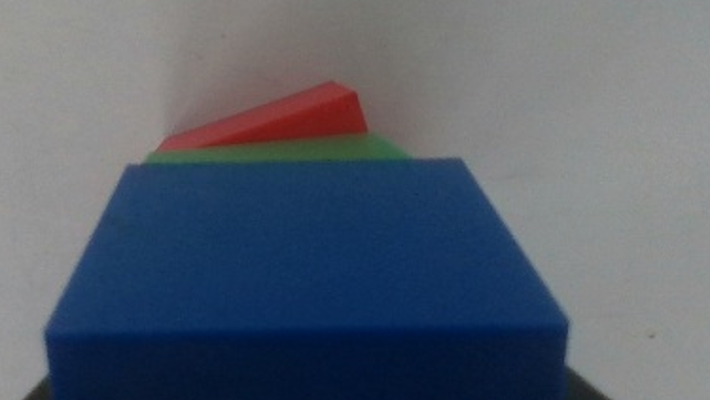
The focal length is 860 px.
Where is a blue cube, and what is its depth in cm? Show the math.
Position in the image: (309, 325)
Endpoints: (48, 350), (565, 343)
Apparent span = √((565 - 48)² + (350 - 343)²) = 517 px
Physical span ≈ 6.1 cm
Depth = focal length × physical span / apparent span = 860 × 6.1 / 517 = 10.1 cm
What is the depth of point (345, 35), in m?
0.24
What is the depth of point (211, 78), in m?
0.24
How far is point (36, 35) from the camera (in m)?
0.23
